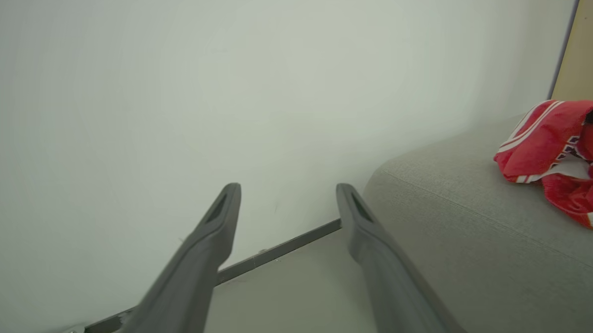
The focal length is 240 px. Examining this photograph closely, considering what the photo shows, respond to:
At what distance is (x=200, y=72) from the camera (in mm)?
553

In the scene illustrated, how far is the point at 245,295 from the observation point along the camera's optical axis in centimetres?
70.0

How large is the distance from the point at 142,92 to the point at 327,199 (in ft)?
2.085

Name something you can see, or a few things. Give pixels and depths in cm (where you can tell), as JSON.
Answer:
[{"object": "dark baseboard", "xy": [274, 251], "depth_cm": 81.6}, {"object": "seat", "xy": [472, 222], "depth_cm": 41.7}, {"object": "white wall", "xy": [175, 84], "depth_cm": 53.7}, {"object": "wood-coloured panel", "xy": [588, 45]}]

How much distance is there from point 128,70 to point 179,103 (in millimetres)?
115

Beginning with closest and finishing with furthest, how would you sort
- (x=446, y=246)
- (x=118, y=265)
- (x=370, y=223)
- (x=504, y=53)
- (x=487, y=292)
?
(x=370, y=223)
(x=487, y=292)
(x=446, y=246)
(x=118, y=265)
(x=504, y=53)

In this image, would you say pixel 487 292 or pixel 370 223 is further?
pixel 487 292

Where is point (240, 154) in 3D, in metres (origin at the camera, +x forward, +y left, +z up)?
(0.656, 0.153, 0.032)

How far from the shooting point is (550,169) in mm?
374

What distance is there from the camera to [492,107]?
1.199 meters

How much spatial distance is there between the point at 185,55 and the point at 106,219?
1.397ft

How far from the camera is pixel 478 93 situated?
3.591ft

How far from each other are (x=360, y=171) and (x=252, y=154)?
431 mm

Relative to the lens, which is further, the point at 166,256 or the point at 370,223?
the point at 166,256

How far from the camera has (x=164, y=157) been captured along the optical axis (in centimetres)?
56.9

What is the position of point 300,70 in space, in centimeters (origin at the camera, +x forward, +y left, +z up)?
(66.4, -1.1, 26.3)

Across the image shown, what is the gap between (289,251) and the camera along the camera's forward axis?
848mm

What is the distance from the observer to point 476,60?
100.8 centimetres
